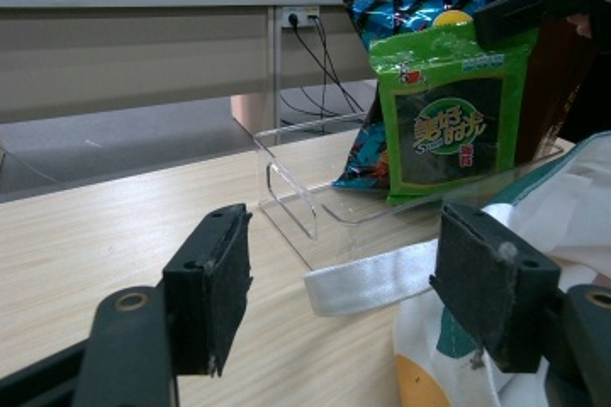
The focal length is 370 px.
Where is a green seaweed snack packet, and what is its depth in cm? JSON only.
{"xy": [452, 82], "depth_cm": 29.0}
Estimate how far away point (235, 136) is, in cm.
201.9
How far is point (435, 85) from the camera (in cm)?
29.3
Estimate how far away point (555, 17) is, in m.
0.227
